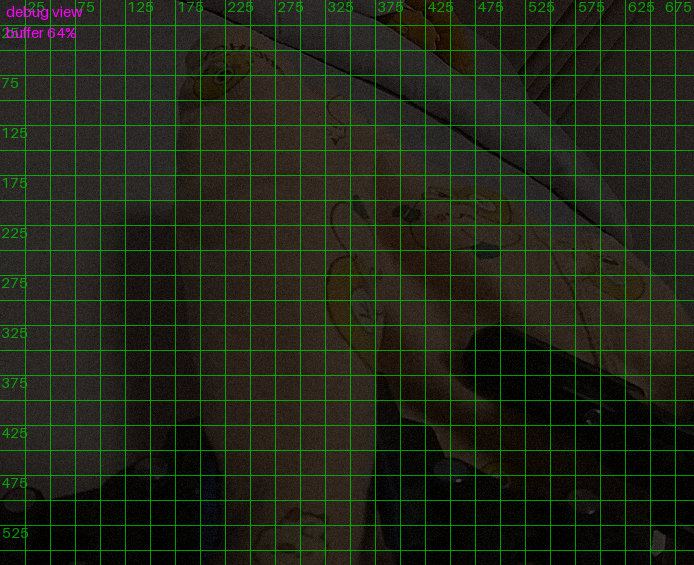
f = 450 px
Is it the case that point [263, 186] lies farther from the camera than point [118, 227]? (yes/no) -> no
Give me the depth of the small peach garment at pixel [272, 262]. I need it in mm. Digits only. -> 92
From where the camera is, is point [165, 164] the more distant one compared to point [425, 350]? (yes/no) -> yes
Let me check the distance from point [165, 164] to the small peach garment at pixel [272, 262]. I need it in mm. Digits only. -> 203
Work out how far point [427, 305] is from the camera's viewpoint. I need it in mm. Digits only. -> 137
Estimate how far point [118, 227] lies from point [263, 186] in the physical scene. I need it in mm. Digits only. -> 141
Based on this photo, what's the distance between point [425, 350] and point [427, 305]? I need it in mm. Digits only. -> 16
